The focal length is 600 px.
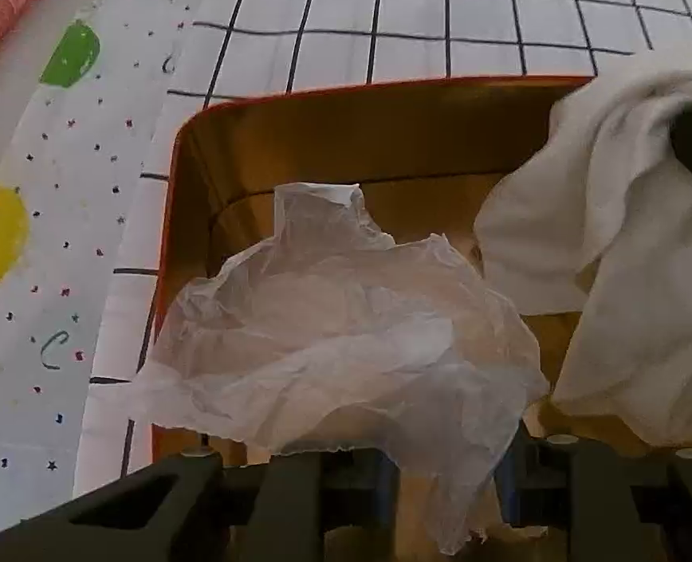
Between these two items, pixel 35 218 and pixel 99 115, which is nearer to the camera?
pixel 35 218

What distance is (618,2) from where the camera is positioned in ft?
0.98

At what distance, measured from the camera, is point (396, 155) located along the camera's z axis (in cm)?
21.9

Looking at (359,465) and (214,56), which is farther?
(214,56)

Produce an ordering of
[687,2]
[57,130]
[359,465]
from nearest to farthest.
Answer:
[359,465]
[57,130]
[687,2]

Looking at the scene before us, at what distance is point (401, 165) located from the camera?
225 mm

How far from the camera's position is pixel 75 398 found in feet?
0.70

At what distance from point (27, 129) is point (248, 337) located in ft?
0.75

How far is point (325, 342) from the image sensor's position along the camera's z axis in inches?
5.00

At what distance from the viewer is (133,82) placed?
0.949 feet

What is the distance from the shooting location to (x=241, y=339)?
0.13 meters

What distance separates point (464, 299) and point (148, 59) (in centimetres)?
24.6

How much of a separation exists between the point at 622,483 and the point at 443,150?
0.528ft

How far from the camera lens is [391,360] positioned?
0.12 metres

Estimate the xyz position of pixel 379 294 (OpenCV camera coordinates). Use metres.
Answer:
(0.008, 0.003, 0.140)

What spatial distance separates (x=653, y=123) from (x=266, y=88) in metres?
0.20

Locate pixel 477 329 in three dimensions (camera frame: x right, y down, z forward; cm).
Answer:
(2.8, 1.0, 12.6)

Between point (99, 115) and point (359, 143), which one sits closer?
point (359, 143)

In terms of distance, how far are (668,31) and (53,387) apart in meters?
0.36

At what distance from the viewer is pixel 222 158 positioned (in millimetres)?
205

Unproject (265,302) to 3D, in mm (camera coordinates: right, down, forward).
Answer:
(-19, 5, 139)

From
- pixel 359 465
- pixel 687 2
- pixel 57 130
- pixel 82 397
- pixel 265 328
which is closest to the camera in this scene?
pixel 359 465
